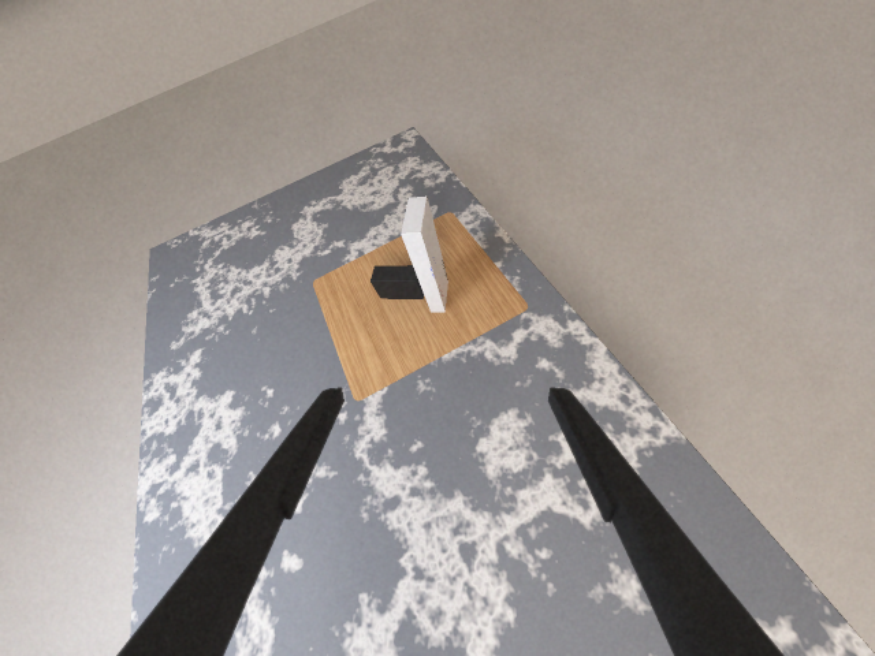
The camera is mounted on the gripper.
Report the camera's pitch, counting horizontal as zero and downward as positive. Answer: approx. 60°
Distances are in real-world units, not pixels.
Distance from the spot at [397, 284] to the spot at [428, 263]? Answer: approx. 0.133 m
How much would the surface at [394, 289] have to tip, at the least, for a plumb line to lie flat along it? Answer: approx. 0°
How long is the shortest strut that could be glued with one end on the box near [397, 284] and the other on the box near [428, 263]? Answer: approx. 0.018 m
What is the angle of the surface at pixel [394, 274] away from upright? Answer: approx. 88°
